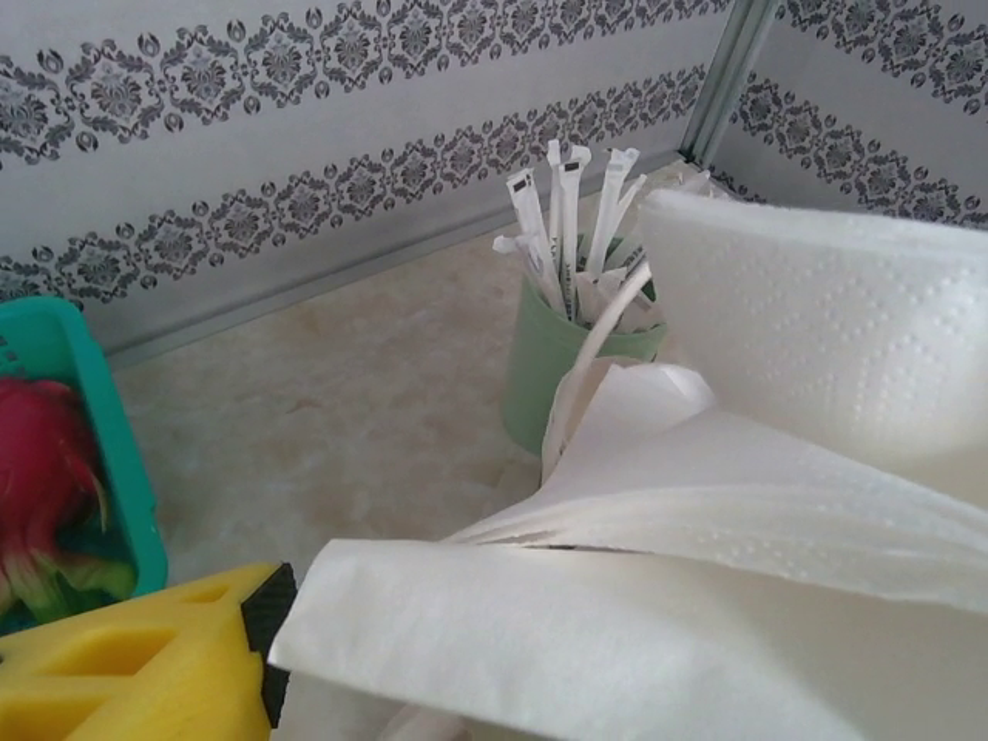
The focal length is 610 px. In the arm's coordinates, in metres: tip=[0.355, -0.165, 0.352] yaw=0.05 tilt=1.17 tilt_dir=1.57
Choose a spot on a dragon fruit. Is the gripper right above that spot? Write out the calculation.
Dragon fruit: pixel (53, 490)
Where the gripper would land: (488, 597)
Error right in the image ~ -0.239 m
Error up in the image ~ 0.152 m
Image right, in the arm's axes = (cos(yaw), sin(yaw)) = (cos(0.05), sin(0.05)) = (0.999, 0.050)
Image up, in the arm's axes = (-sin(yaw), cos(yaw)) = (-0.050, 0.999)
Move = error right * image right + error up * image up = -0.239 * (0.999, 0.050) + 0.152 * (-0.050, 0.999) = (-0.246, 0.140) m
Target = tip + move = (0.355, -0.165) + (-0.246, 0.140) = (0.109, -0.025) m
Length of the move = sqrt((-0.246)**2 + 0.140**2) = 0.283 m
Lined up (within 0.02 m)? 0.283 >= 0.02, so no
